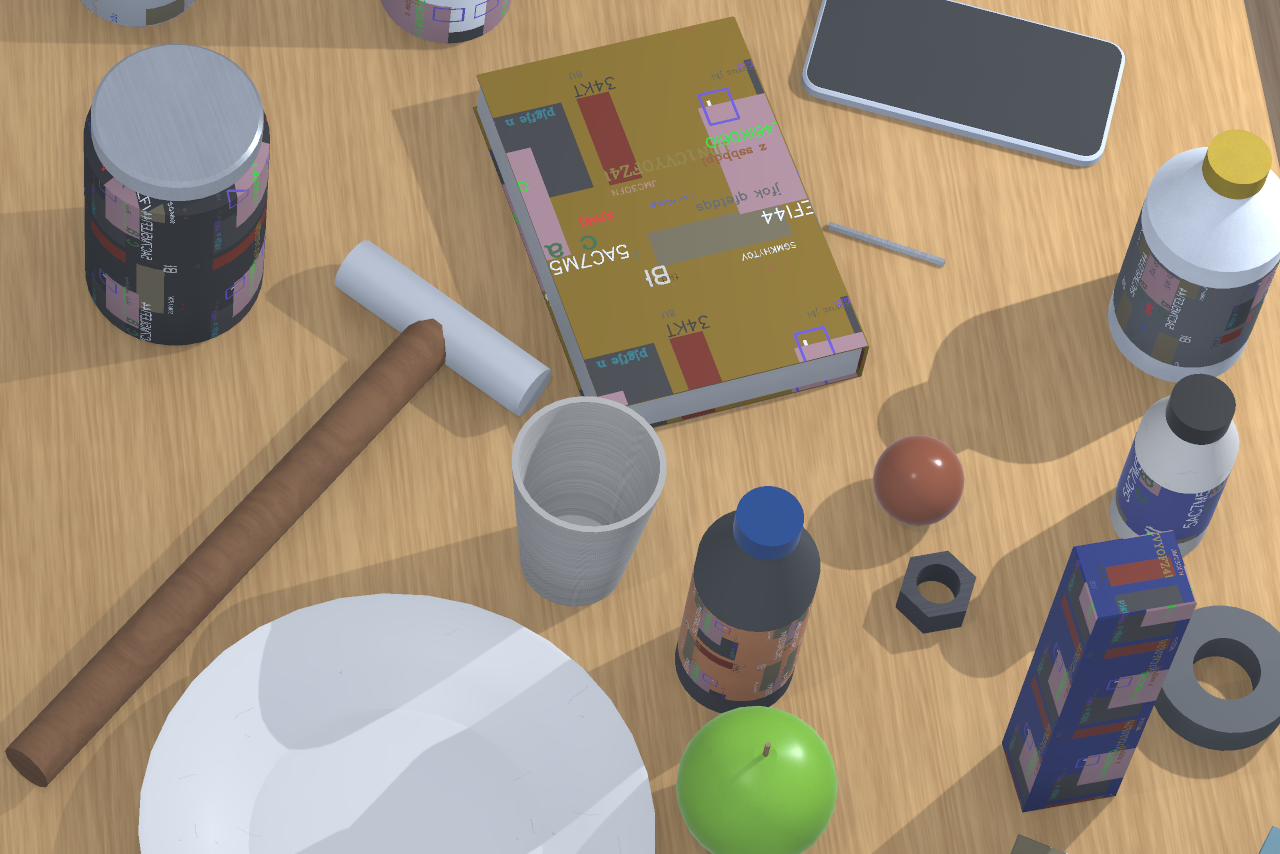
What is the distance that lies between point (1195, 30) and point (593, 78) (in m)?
0.315

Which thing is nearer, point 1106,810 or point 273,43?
point 1106,810

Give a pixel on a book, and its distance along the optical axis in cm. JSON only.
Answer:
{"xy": [669, 225], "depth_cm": 229.9}

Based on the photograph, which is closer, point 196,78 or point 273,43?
point 196,78

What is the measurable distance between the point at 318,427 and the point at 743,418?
0.205m

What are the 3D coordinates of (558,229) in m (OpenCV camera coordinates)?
(-0.039, -0.094, 2.292)

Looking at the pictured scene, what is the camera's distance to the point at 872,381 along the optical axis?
2.301m

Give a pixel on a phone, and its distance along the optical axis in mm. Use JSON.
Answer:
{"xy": [968, 73], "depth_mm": 2385}

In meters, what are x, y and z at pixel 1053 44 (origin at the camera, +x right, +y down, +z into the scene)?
(0.206, -0.191, 2.398)

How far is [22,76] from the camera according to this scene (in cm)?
234.1

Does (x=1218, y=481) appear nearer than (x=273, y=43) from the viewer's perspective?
Yes

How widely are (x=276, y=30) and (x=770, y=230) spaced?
0.270 meters

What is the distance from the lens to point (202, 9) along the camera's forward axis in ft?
7.777

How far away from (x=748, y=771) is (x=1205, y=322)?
33.2 cm

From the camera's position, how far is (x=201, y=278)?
2219 millimetres

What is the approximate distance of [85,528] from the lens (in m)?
2.222

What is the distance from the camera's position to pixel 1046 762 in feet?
7.053

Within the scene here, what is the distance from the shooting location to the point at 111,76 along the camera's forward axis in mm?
2178

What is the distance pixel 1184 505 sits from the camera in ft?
7.289
